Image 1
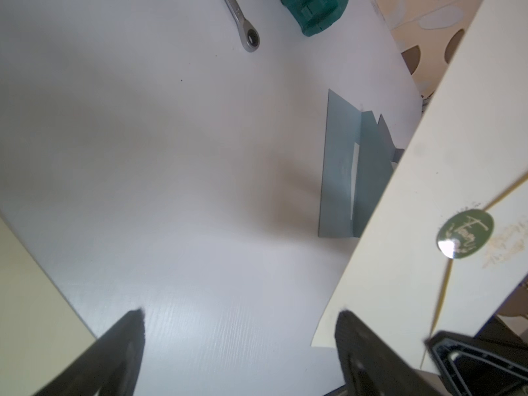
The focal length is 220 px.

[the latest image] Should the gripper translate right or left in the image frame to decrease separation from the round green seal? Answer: Right.
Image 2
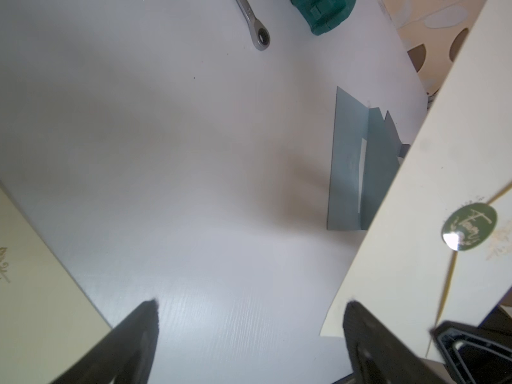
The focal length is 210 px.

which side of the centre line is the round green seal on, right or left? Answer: Right.
